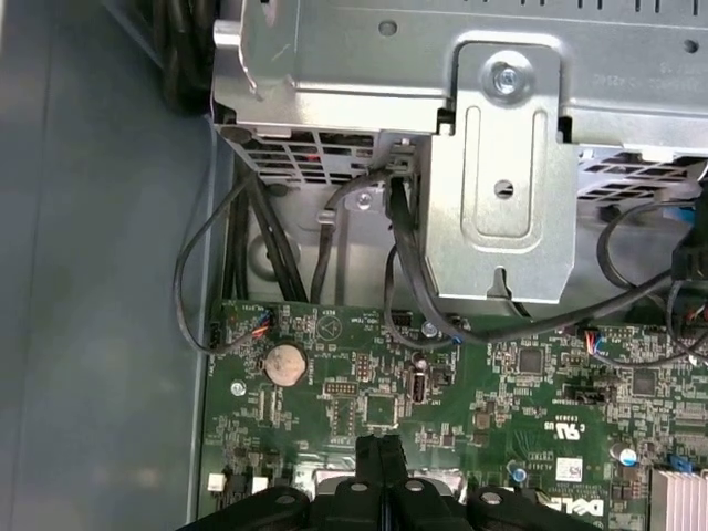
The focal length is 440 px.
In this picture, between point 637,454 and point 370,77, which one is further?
point 637,454

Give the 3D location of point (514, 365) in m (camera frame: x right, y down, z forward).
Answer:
(0.082, 0.048, 0.220)

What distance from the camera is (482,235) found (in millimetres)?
141

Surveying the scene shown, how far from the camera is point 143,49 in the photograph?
0.15 metres

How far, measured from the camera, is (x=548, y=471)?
0.717ft

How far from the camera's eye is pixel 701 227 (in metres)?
0.17

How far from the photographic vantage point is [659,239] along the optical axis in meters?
0.24

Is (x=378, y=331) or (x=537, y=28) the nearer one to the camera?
(x=537, y=28)

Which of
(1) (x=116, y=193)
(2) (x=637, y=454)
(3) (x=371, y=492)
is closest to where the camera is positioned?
(3) (x=371, y=492)

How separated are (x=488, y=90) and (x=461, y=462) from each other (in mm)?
173

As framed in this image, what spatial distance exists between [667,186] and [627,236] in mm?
52

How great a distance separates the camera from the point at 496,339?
0.684 feet

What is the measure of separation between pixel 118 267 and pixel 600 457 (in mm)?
234

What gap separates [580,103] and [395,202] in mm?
69

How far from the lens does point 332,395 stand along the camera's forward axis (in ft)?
0.72

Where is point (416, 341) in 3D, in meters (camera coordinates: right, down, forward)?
(0.032, 0.035, 0.218)

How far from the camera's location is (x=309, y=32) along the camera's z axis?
5.63 inches

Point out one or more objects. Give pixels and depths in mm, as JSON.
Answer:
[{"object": "metal bracket", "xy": [505, 189], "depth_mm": 142}, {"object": "coin battery", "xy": [285, 362], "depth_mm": 215}]
